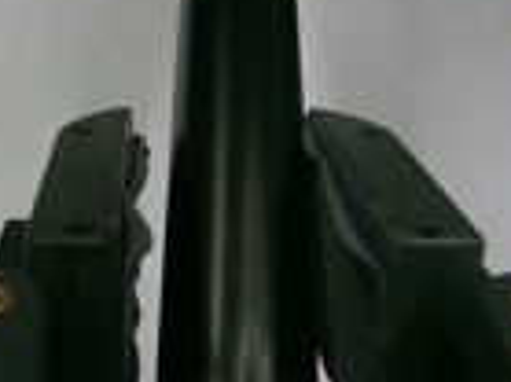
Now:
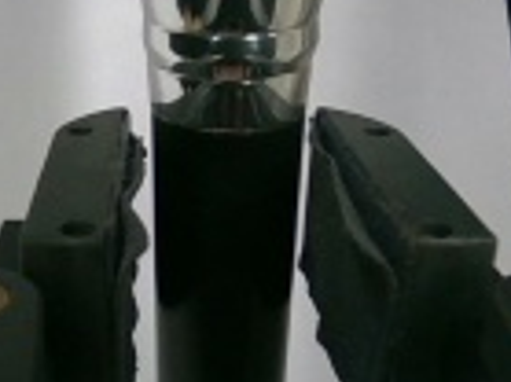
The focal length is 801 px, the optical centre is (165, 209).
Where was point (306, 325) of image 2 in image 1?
hidden
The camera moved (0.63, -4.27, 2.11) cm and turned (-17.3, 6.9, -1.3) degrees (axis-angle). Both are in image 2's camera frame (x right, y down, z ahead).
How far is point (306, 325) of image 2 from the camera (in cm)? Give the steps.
Same point in image 1: hidden, so can't triangulate
Depth: about 16.0 cm
